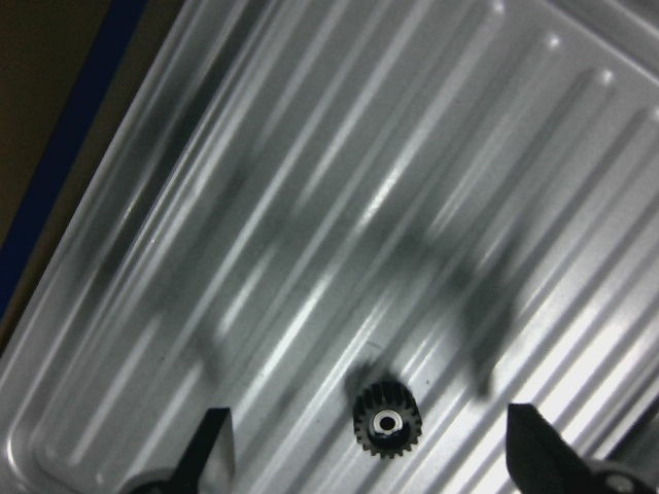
I want to touch the ribbed metal tray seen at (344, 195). How should I move, in my own frame (m)?
left 0.008, up 0.075, back 0.004

Which way should you move, and how far in each direction, so you point directly at the gear (m)?
right 0.005, up 0.008

Give me the range from the camera to the gear. Report lengths in m.
0.149

